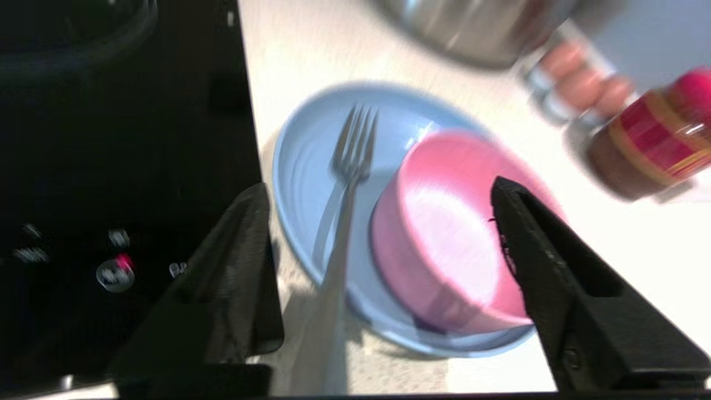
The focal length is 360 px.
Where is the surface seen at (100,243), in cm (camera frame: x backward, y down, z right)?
(-16.1, 1.8, -11.5)

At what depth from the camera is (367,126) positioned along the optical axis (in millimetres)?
266

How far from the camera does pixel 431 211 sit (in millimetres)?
248

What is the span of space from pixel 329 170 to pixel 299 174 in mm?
24

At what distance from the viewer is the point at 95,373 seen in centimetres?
13.6

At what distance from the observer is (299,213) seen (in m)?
0.211

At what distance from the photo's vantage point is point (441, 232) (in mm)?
243

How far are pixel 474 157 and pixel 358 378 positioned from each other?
156 millimetres

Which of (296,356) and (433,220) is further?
(433,220)

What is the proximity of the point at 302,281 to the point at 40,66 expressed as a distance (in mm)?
194

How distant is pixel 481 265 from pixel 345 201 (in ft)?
0.325

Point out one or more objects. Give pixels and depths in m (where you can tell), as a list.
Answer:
- fork (339, 248)
- blue plate (302, 166): 0.229 m

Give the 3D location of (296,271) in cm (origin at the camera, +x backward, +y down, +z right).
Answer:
(-19.8, 3.7, -3.2)

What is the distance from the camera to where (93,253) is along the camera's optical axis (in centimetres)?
15.8

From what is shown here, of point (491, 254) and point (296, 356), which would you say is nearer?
point (296, 356)

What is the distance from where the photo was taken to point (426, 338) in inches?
7.20

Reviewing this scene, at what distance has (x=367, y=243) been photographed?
0.219 metres
